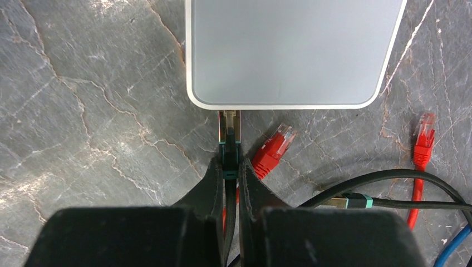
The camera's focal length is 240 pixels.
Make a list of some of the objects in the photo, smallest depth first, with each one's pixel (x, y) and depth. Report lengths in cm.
silver electronic device: [241, 54], 11.2 cm
red ethernet cable: [268, 156], 15.1 cm
red ethernet cable: [423, 148], 17.2 cm

